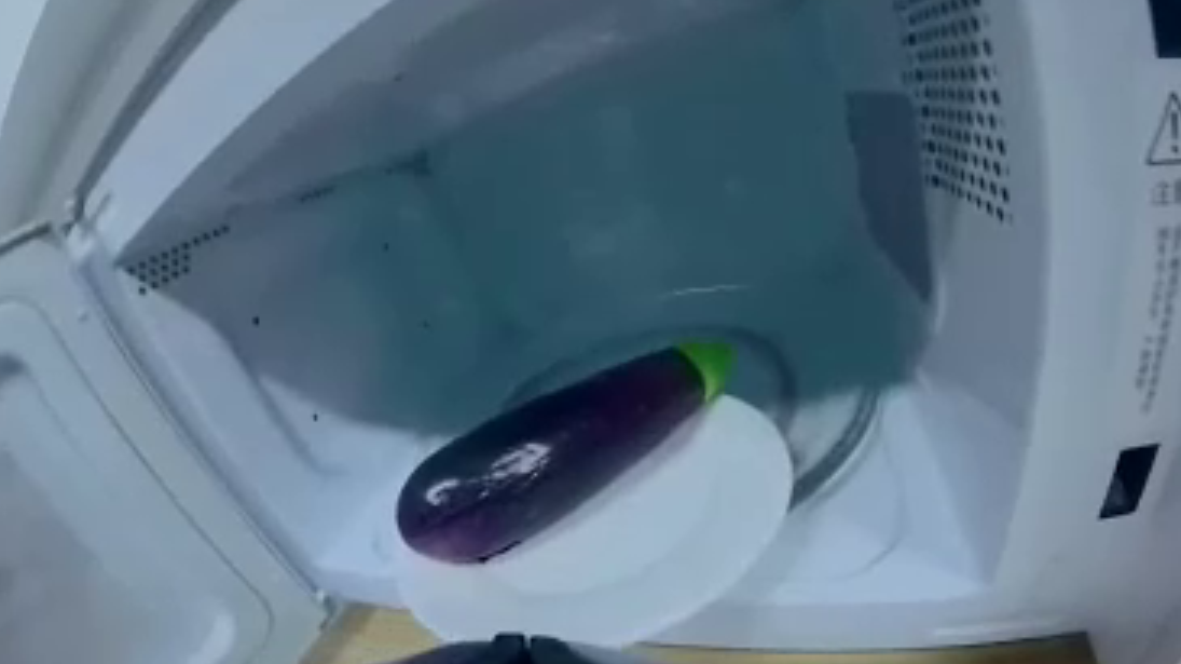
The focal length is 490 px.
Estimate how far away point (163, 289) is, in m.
0.190
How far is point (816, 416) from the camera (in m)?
0.198
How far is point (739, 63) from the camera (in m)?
0.243
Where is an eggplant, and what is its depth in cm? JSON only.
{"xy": [499, 484], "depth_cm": 17.2}
